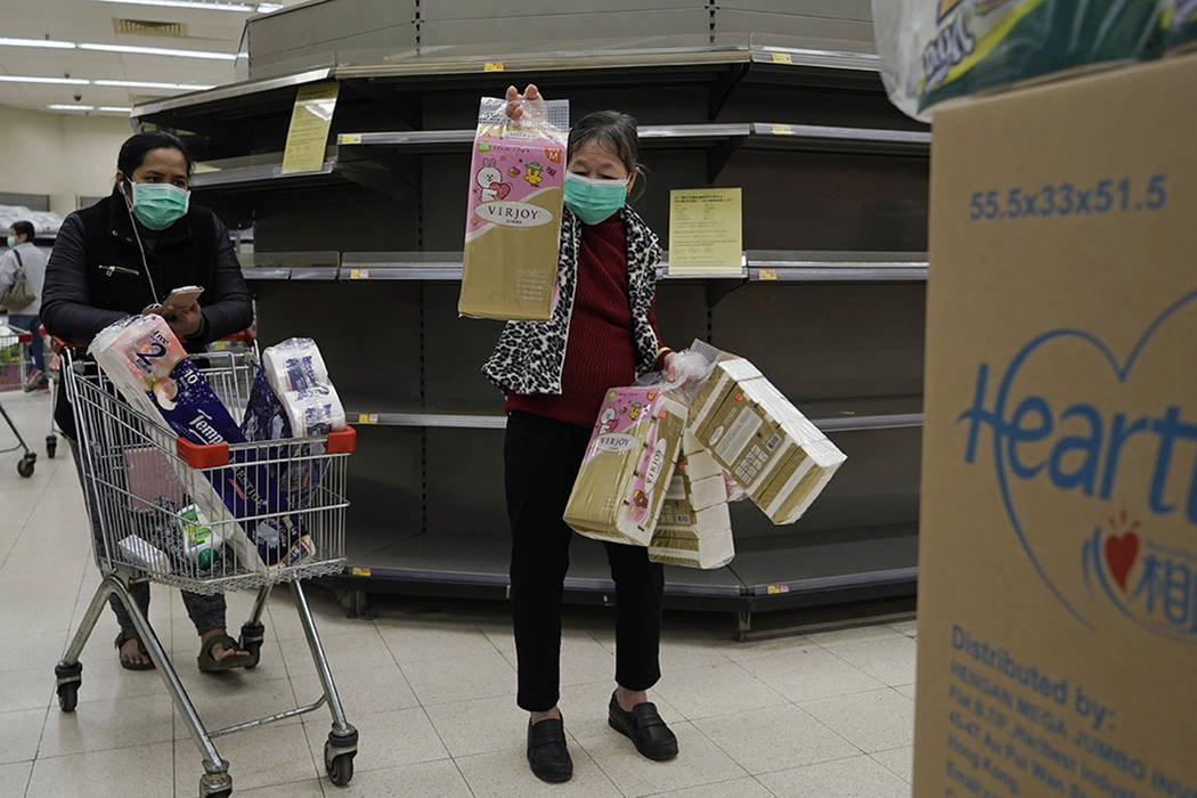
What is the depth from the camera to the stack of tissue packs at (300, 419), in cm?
206.6
